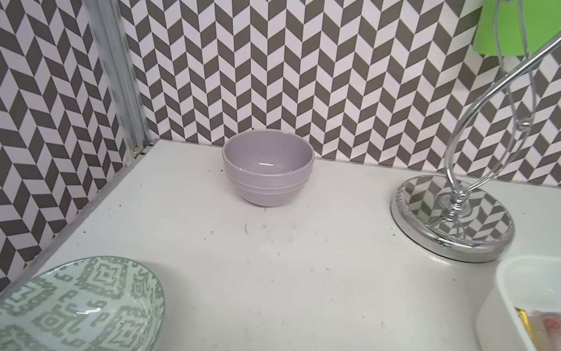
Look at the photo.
**Question:** How far from the surface at column 265, row 81 is the surface at column 494, row 142?
Options: 38 cm | 19 cm | 77 cm
**Answer:** 38 cm

**Question:** what is distance of the surface at column 265, row 81 to the camera
Options: 51 cm | 81 cm | 207 cm | 130 cm
**Answer:** 51 cm

**Question:** Estimate the true distance between the surface at column 414, row 155 and the surface at column 58, row 30.
Options: 56 cm | 302 cm | 172 cm | 98 cm
**Answer:** 56 cm

